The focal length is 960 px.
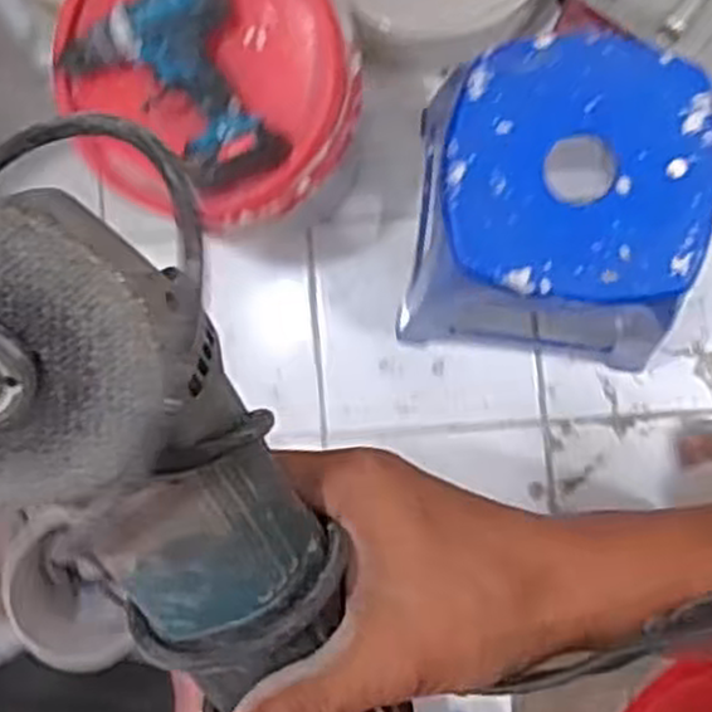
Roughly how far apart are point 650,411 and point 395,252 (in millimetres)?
406

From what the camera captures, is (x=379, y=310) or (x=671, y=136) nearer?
(x=671, y=136)

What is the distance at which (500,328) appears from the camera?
1.317 metres

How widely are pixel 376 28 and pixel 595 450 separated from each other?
0.637 m

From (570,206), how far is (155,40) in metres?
0.429

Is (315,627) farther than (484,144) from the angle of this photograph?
No

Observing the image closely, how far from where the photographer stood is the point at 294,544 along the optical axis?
12.41 inches

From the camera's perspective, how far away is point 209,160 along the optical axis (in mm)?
905

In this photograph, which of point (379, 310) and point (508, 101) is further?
point (379, 310)

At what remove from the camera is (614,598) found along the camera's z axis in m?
0.333

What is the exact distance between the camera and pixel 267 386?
1351 mm

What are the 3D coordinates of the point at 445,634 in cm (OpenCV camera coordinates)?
(2.8, 8.8, 31.6)

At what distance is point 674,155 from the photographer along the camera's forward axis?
34.25 inches

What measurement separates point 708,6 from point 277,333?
2.249 feet

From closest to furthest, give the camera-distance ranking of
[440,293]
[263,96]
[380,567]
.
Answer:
[380,567], [263,96], [440,293]

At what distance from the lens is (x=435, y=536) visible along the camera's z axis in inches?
12.99

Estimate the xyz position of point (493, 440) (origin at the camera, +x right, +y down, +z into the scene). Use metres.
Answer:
(0.184, 0.113, 1.316)

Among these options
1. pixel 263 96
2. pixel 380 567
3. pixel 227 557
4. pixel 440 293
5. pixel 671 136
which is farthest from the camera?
pixel 440 293

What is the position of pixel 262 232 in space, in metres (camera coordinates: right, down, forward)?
(-0.132, -0.175, 1.342)

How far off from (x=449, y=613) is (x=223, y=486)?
87mm

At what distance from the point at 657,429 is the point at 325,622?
1.069 m

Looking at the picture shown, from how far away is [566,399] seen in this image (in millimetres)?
1318

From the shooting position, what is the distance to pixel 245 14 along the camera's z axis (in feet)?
3.116
